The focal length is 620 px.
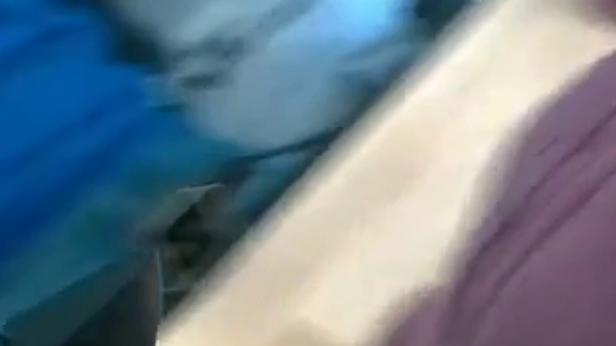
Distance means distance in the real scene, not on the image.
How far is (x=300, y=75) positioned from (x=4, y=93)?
1408mm

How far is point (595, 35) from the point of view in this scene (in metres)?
0.41

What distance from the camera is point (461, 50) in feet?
1.43

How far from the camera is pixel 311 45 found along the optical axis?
212.8 centimetres

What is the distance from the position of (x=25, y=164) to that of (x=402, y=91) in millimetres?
404

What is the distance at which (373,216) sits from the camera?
0.34 meters

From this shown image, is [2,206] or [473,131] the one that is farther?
[2,206]

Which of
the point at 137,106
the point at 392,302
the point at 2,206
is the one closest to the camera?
the point at 392,302

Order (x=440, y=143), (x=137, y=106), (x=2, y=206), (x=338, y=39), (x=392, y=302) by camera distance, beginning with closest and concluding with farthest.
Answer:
(x=392, y=302)
(x=440, y=143)
(x=2, y=206)
(x=137, y=106)
(x=338, y=39)

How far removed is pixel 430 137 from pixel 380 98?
57 millimetres

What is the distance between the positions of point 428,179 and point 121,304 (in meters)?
0.28

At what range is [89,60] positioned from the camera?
0.70 m

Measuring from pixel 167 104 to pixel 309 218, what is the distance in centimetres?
48.6

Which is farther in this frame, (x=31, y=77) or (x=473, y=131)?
(x=31, y=77)

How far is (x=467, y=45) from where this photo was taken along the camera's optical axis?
0.44 m

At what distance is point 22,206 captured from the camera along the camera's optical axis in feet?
2.02

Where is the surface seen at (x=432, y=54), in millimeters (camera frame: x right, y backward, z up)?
(88, -441, 84)

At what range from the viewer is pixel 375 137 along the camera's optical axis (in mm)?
390

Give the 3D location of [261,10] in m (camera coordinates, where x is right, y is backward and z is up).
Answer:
(-0.182, -2.444, 0.642)

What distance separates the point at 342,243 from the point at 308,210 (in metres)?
0.04

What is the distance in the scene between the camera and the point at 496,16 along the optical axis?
457mm

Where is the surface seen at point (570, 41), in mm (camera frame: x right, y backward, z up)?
(173, -410, 87)

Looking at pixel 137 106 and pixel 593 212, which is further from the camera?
pixel 137 106
